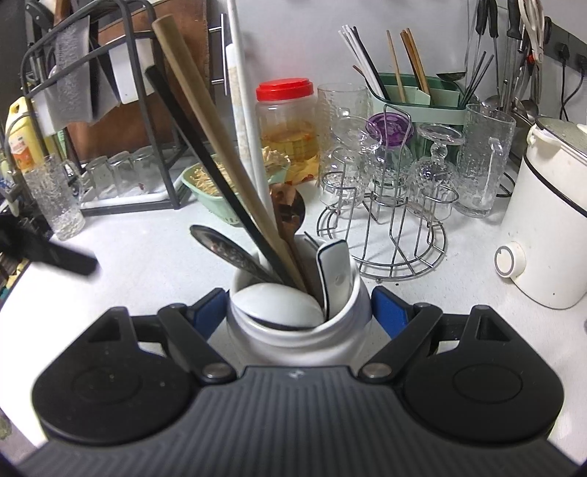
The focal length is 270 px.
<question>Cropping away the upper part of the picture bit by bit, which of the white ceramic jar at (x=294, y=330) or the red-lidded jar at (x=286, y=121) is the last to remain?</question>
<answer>the white ceramic jar</answer>
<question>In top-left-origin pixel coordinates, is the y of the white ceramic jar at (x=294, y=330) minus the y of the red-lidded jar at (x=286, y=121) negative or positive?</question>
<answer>positive</answer>
